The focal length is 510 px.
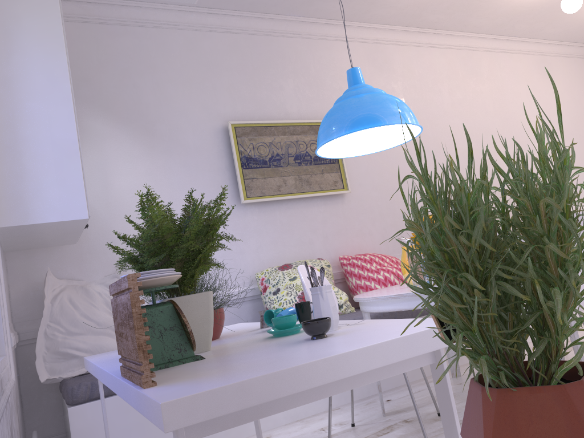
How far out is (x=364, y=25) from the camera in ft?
15.0

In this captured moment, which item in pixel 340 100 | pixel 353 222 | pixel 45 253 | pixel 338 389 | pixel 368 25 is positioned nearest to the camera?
pixel 338 389

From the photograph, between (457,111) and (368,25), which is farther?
(457,111)

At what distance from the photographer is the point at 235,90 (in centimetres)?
393

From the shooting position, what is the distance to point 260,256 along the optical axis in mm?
3760

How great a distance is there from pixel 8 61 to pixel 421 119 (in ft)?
11.5

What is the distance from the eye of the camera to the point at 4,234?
239cm

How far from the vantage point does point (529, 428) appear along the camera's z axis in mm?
366

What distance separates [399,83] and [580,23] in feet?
7.90

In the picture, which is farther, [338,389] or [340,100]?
[340,100]

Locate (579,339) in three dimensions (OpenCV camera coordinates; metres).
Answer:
(0.20, 0.09, 0.36)

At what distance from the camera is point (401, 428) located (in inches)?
94.7

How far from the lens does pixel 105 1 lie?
3.53m

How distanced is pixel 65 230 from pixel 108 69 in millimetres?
1449

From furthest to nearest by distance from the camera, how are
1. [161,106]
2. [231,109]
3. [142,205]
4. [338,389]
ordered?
[231,109]
[161,106]
[142,205]
[338,389]

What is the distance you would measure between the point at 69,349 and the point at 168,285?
1807 millimetres

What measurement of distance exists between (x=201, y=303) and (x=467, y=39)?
4778mm

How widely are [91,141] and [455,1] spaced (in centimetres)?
332

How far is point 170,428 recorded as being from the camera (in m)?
0.85

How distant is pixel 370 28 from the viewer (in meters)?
4.63

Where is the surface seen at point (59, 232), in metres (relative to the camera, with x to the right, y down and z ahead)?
(-1.19, 0.07, 2.59)

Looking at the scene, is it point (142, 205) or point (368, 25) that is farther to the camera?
point (368, 25)

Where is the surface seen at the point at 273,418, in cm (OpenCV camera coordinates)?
(-10, 110, 280)
